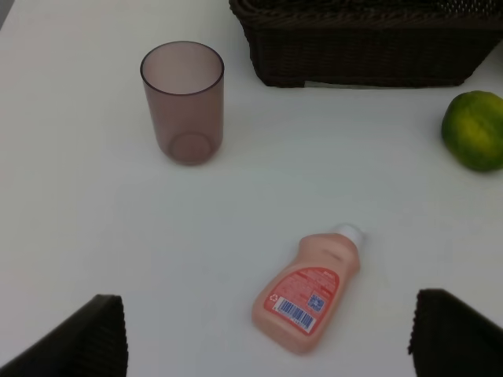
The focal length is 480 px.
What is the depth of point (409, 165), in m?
0.478
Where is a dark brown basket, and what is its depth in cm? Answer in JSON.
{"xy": [413, 43], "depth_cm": 47.3}
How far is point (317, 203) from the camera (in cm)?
44.7
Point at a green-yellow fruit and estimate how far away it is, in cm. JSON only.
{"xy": [472, 125], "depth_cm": 45.0}
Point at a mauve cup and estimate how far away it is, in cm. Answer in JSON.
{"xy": [182, 72], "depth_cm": 43.7}
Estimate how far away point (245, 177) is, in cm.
46.0
